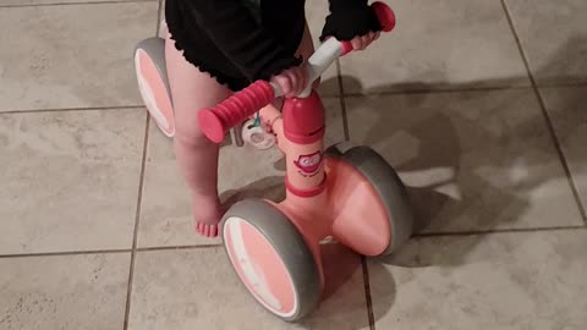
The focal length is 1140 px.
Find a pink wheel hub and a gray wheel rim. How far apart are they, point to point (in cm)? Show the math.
Pink wheel hub: pixel (261, 268), depth ≈ 132.4 cm
Gray wheel rim: pixel (284, 249), depth ≈ 127.6 cm
Difference across the image ≈ 3.7 cm
Depth difference = 132.4 − 127.6 = 4.8 cm
Straight-line distance = √(difference across the image² + depth difference²) = √(3.7² + 4.8²) = 6.1 cm
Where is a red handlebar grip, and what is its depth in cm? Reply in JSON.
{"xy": [234, 110], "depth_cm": 108.0}
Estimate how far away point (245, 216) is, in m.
1.304
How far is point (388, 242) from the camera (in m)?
1.367
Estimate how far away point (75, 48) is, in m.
1.727
